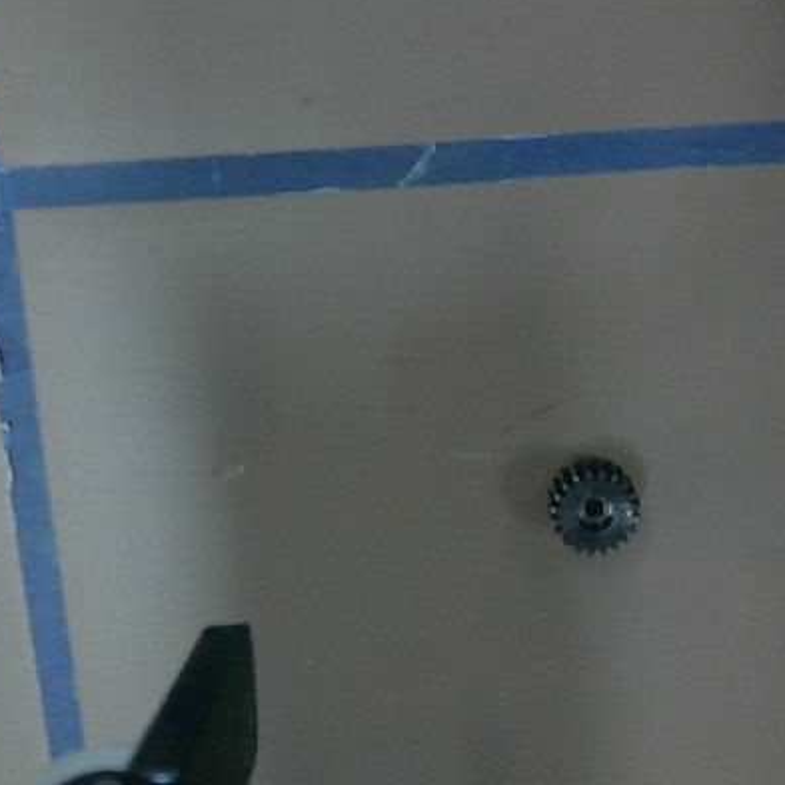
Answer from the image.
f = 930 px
tool tip to the small black bearing gear along axis ... 69 mm
side shift to align with the small black bearing gear ... 21 mm right
